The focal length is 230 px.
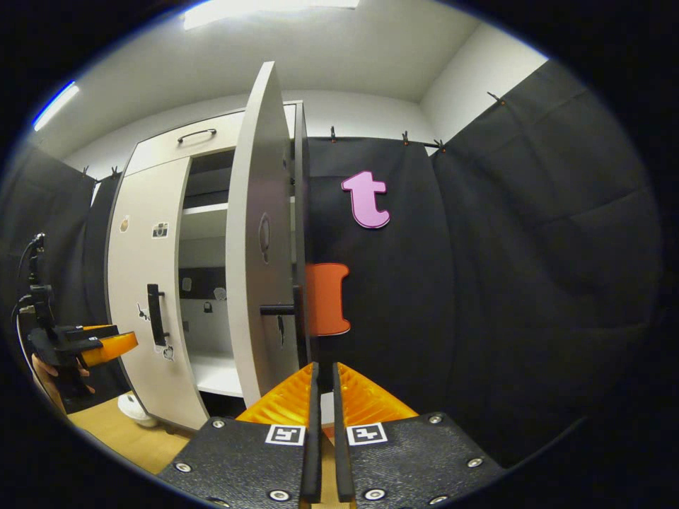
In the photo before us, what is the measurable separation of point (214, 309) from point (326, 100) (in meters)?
1.613

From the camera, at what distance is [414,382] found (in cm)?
61.8

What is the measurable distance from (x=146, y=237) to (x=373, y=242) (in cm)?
58.8

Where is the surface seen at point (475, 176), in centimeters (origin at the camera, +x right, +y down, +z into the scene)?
(45.6, -29.4, 61.2)

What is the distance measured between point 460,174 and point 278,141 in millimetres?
698

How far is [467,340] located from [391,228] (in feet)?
1.615

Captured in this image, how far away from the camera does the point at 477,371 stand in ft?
1.767

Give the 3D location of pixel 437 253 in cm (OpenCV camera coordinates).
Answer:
(32.5, -0.5, 70.1)

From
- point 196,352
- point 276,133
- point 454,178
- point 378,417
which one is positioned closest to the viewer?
point 378,417

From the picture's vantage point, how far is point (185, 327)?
1.639ft

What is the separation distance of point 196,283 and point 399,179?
74.6 cm

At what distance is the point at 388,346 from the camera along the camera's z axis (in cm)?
63.4

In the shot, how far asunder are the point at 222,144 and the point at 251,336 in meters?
0.414

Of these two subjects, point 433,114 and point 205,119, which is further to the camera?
point 433,114

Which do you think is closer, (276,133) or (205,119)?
(276,133)

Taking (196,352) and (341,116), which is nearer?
(196,352)

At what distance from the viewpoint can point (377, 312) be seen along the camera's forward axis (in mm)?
650

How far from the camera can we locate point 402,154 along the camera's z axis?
0.762 metres

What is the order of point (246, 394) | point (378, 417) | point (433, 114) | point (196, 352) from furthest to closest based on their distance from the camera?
point (433, 114), point (196, 352), point (246, 394), point (378, 417)

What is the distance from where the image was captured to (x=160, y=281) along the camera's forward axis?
0.866ft

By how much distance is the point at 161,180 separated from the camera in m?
0.291

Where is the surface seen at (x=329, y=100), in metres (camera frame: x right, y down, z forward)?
(-0.041, -1.233, 1.250)

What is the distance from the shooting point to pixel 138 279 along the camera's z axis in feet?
0.852
